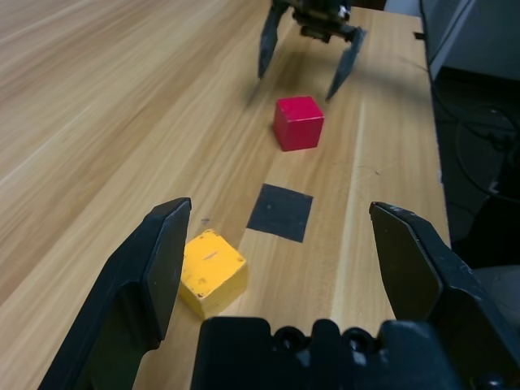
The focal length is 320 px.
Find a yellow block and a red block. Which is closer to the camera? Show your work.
Yellow block: pixel (214, 279), depth ≈ 19.6 cm
Red block: pixel (298, 117), depth ≈ 31.2 cm
Compare the depths: 19.6 < 31.2
Closer to the camera: yellow block
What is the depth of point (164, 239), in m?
0.092
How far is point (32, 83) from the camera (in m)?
0.394
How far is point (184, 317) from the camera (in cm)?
21.6
